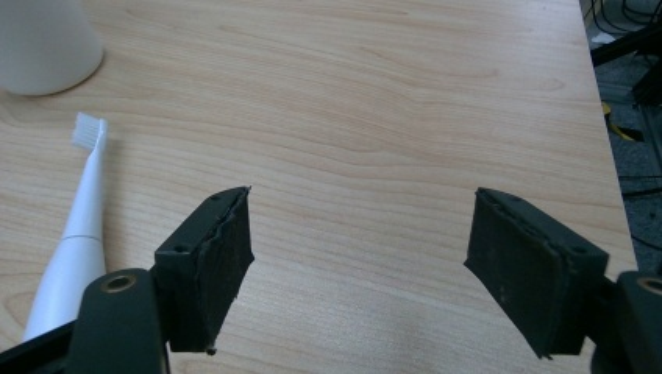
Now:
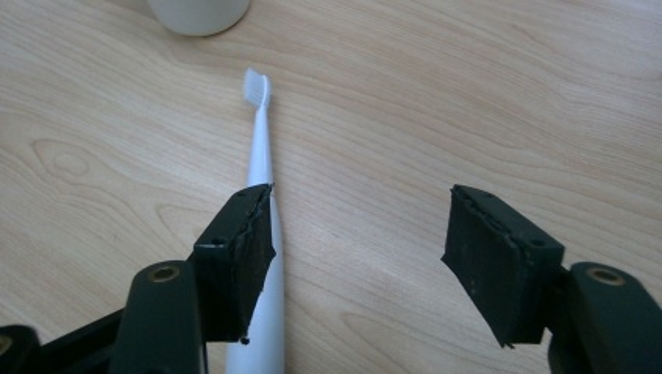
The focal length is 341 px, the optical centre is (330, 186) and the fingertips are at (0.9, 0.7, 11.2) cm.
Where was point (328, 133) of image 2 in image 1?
[176, 167]
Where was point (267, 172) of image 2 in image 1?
[92, 214]
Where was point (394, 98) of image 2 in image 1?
[247, 125]
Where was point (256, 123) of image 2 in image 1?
[86, 168]
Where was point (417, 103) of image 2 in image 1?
[270, 125]
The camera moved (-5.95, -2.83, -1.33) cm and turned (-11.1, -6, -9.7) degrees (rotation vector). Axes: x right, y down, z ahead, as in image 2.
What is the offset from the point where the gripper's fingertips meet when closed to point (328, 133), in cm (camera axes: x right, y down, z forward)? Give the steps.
In image 1: (176, 167)
Lens distortion: small
Corrected for the turn = (176, 167) rotated by (11.1, 6, 9.7) degrees = (223, 79)
Disparity in x = 223 - 328 = -105 px
Pixels from centre = 223 - 330 = -107 px
Depth = (focal length × move right - pixels from centre × move ahead) / disparity = (341 × (-5.95) - (-107) × (-1.33)) / (-105) = (-2028.95 - 142.31) / (-105) = -2171.26 / (-105) = 20.7 cm
Right of the camera = (x - centre x) × depth / focal length = (328 - 330) × 20.7 / 341 = -0.1 cm
Down from the camera = (y - centre y) × depth / focal length = (133 - 186) × 20.7 / 341 = -3.2 cm
From the fingertips = (right, down, depth) - fingertips = (-0.1, -3.2, 20.7) - (0.9, 0.7, 11.2) = (-1.0, -3.9, 9.5) cm
Between the fingers? no
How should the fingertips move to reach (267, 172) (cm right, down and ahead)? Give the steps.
In image 1: (92, 214)
Lens distortion: small
Corrected for the turn = (92, 214) rotated by (11.1, 6, 9.7) degrees = (143, 113)
Disparity in x = 143 - 267 = -124 px
Pixels from centre = 143 - 330 = -187 px
Depth = (focal length × move right - pixels from centre × move ahead) / disparity = (341 × (-5.95) - (-187) × (-1.33)) / (-124) = (-2028.95 - 248.71) / (-124) = -2277.66 / (-124) = 18.4 cm
Right of the camera = (x - centre x) × depth / focal length = (267 - 330) × 18.4 / 341 = -3.4 cm
Down from the camera = (y - centre y) × depth / focal length = (172 - 186) × 18.4 / 341 = -0.8 cm
From the fingertips = (right, down, depth) - fingertips = (-3.4, -0.8, 18.4) - (0.9, 0.7, 11.2) = (-4.3, -1.5, 7.2) cm
Between the fingers? no
